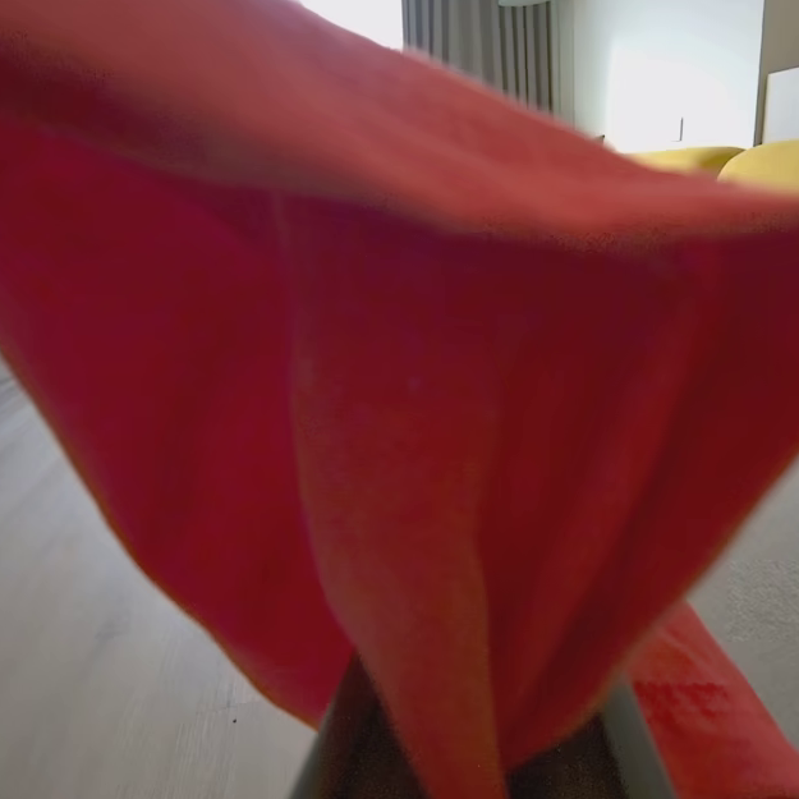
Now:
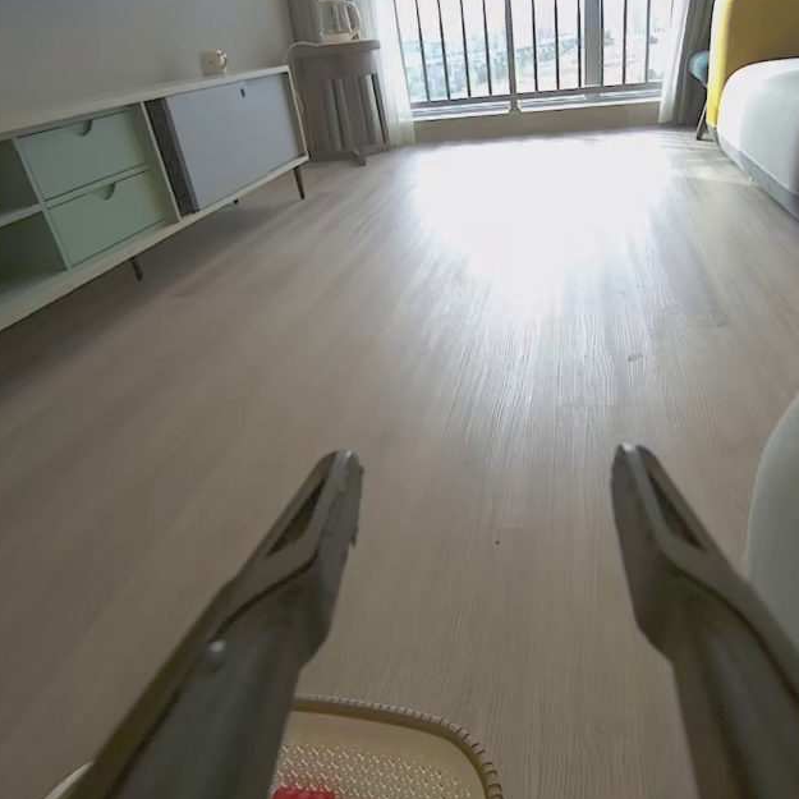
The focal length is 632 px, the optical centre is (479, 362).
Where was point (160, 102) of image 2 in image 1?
out of view
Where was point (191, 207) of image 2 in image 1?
out of view
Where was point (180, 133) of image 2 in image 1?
out of view
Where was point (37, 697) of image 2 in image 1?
out of view
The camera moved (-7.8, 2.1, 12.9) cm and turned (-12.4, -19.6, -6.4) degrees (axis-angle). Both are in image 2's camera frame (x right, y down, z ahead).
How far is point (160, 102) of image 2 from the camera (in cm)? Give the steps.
In image 1: out of view, so can't triangulate
Depth ≈ 171.5 cm
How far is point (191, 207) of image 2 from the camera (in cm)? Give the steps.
In image 1: out of view, so can't triangulate
Depth ≈ 184.9 cm
